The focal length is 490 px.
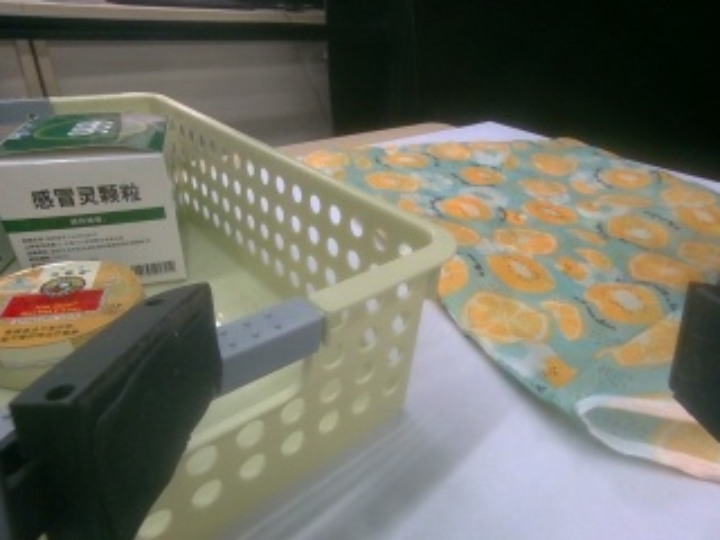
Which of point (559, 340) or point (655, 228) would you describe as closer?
point (559, 340)

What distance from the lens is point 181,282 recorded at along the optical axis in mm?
289

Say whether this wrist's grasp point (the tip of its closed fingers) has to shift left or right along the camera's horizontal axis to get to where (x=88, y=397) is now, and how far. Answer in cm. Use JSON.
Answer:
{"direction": "left", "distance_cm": 4.9}

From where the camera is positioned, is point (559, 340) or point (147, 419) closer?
point (147, 419)

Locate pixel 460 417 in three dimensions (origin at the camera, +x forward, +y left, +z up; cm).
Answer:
(20.8, -4.4, -6.4)

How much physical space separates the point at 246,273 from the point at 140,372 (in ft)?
0.77

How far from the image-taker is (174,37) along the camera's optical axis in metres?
1.39

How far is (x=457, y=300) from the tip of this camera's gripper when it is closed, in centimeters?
16.8

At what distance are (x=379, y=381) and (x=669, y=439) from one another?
0.13 metres

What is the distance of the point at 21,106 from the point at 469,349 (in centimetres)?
30.4

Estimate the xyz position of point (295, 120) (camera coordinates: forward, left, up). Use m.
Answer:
(1.770, 0.226, 0.536)

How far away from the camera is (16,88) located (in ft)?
4.13

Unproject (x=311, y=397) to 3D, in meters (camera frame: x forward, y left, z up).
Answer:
(0.160, 0.015, -0.041)

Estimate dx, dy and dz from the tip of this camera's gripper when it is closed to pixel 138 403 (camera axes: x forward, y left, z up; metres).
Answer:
(-0.045, 0.048, -0.010)

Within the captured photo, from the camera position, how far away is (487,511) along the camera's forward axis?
170 mm

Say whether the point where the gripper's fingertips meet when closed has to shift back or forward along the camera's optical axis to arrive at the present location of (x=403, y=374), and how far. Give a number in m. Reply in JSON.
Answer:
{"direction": "forward", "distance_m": 0.083}

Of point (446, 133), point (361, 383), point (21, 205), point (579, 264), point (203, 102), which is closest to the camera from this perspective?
point (361, 383)

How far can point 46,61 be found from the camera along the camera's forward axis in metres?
1.27

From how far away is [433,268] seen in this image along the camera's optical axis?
6.13 inches

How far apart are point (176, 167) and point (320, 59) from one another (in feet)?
4.96

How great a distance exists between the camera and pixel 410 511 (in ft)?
0.56

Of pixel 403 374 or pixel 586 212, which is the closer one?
pixel 403 374

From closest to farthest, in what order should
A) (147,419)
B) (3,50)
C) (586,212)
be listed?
1. (147,419)
2. (586,212)
3. (3,50)

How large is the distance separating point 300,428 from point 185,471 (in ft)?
0.13

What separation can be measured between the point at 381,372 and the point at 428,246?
0.05 meters

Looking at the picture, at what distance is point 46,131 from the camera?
0.27 metres

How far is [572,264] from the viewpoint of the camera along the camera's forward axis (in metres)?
0.33
